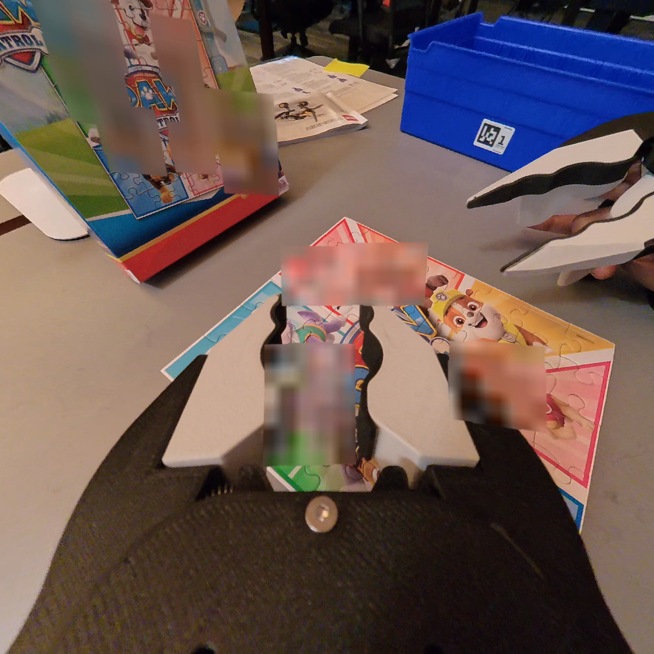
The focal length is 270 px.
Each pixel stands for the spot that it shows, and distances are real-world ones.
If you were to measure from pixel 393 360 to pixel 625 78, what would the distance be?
0.586 metres

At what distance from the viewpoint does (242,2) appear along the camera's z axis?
0.881 ft

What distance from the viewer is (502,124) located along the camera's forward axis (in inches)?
13.15

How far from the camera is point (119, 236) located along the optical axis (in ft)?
0.669

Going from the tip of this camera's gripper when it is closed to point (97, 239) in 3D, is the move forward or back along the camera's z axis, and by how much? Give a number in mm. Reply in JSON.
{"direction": "forward", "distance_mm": 50}

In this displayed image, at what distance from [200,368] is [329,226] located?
0.243 meters

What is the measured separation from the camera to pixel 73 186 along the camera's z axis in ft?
0.585

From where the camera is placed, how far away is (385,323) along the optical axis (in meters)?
0.111

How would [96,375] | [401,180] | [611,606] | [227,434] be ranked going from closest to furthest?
[227,434], [611,606], [96,375], [401,180]

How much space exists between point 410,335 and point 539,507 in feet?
0.197

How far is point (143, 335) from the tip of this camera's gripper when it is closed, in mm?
157

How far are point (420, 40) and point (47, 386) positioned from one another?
541 millimetres

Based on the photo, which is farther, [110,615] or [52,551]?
[52,551]

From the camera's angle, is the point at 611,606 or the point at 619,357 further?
the point at 619,357

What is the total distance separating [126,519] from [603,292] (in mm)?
360

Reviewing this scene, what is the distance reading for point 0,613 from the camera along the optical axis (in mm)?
129

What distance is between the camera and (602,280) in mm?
259

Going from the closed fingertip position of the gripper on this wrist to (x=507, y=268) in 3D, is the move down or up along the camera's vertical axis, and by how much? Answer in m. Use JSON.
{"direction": "up", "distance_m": 0.022}

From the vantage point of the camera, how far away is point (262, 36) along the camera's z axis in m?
1.854

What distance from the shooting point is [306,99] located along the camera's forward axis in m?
0.448

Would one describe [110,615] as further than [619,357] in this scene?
No

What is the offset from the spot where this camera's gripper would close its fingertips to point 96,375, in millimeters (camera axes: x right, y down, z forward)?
(-164, 49, 42)

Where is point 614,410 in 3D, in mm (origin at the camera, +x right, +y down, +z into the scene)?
(200, 58, 191)

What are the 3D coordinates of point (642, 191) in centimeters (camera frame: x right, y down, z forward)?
(19.4, -8.4, 16.9)

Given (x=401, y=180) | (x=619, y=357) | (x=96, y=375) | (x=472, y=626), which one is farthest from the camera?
(x=401, y=180)

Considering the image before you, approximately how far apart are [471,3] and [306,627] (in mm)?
5243

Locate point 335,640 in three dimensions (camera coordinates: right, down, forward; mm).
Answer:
(1, 43, 37)
